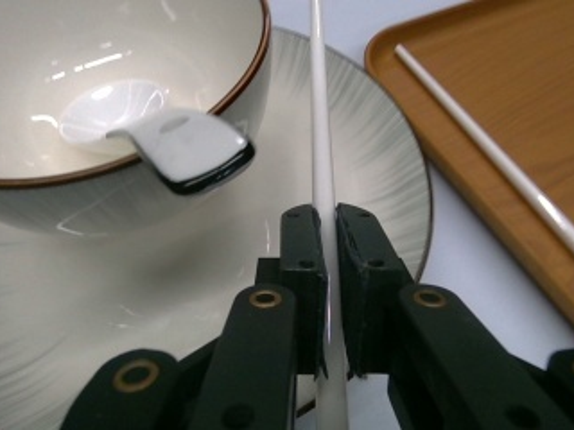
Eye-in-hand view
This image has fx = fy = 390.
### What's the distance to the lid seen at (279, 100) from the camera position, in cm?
Lid not found.

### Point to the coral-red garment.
Coral-red garment not found.

### What's the range from the camera to pixel (530, 275), in cm?
15.1 cm.

### Would you say the bowl seen at (13, 192) is behind pixel (309, 151), depth-wise, from the camera's view? (yes/no)
No.

### What's the depth to the plate seen at (370, 169), in cm?
16.0 cm.

